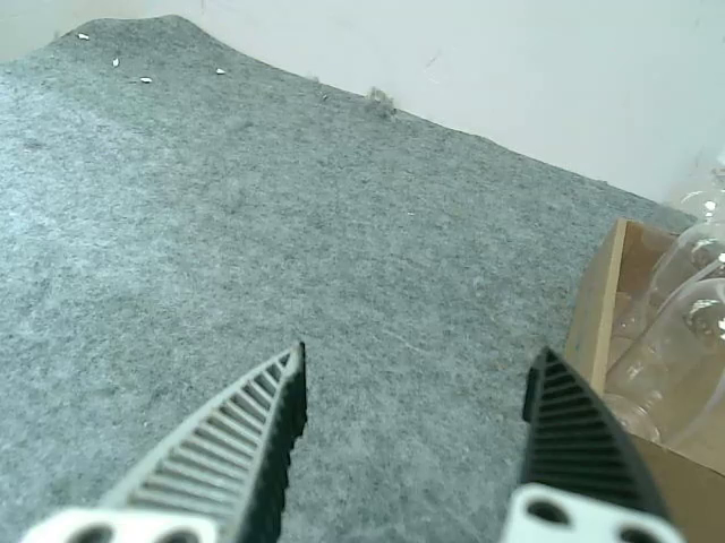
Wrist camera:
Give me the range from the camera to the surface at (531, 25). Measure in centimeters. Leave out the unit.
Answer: 45.1
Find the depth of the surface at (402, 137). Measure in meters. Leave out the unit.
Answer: 0.480
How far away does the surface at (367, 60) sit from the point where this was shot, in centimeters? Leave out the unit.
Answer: 53.9
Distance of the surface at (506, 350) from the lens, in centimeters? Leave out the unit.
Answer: 32.7
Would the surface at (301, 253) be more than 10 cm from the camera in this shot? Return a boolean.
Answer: true
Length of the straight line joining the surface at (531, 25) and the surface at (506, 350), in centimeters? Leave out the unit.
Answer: 30.0
